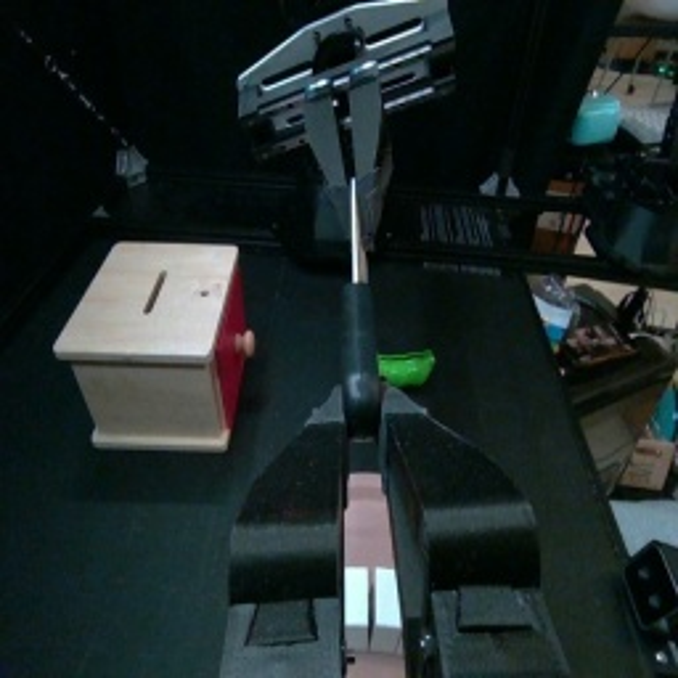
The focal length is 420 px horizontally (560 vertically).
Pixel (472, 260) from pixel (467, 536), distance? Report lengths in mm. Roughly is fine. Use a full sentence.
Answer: The actual distance between pixel (472, 260) and pixel (467, 536) is close to 671 millimeters.
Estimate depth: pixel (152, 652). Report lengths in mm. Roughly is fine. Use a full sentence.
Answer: The distance from the camera to pixel (152, 652) comes out to 338 millimeters.
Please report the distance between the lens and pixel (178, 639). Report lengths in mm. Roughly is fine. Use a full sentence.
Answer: The range from the camera to pixel (178, 639) is 344 millimeters.
